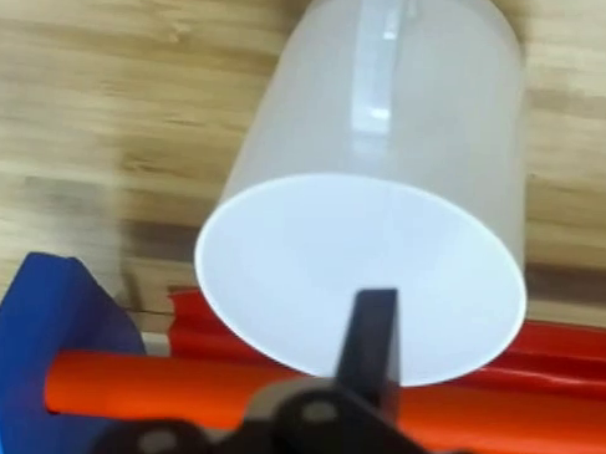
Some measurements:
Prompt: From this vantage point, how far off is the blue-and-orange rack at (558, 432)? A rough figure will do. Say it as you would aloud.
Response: Ten inches

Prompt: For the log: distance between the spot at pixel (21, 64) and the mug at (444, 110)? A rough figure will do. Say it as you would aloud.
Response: Six inches

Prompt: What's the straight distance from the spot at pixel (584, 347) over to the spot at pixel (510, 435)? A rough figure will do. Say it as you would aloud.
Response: Three inches

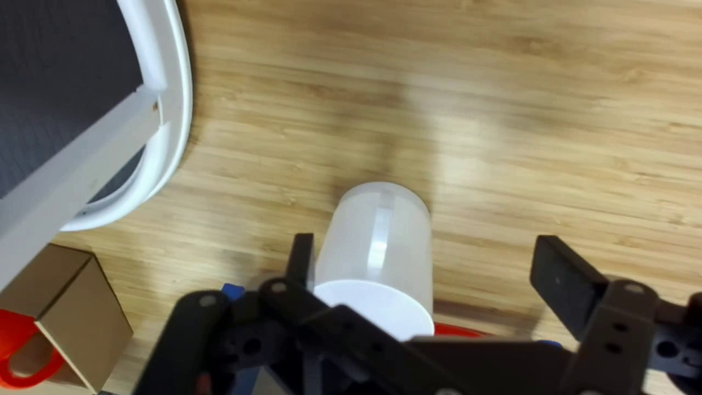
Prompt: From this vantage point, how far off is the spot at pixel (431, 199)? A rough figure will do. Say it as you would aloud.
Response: Eleven inches

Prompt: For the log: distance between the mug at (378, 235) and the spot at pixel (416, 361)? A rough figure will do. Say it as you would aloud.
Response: Six inches

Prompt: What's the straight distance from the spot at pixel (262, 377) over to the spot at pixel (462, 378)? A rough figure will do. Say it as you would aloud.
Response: Fourteen inches

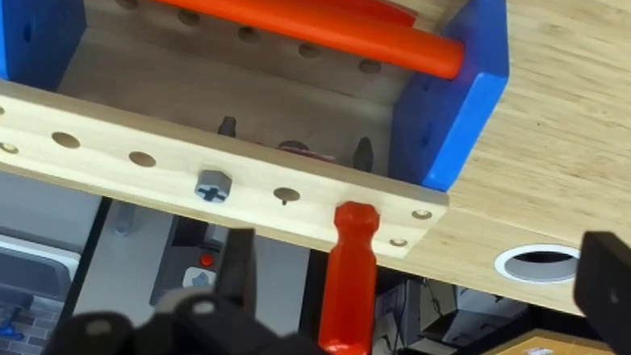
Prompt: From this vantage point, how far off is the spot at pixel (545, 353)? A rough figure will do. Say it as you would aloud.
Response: Forty-seven inches

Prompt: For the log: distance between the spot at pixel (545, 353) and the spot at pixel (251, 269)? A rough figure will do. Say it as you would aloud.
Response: Forty-eight inches

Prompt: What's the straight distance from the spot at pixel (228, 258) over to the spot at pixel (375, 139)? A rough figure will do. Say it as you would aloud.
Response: Eleven inches

